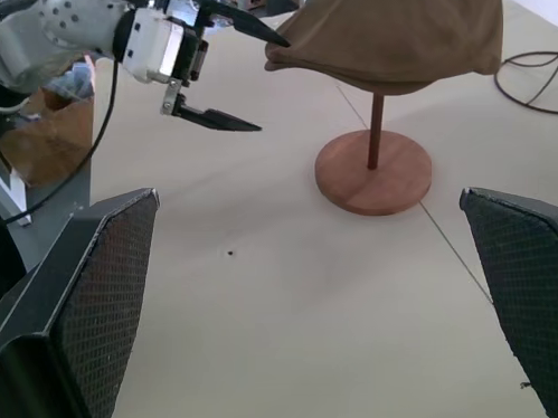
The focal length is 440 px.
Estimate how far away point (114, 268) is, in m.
0.076
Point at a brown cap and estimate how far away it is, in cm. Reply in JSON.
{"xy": [398, 19], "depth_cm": 36.9}
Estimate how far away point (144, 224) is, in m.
0.095
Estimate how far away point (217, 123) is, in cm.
43.5
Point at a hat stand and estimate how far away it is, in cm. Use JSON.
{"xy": [372, 172], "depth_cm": 54.2}
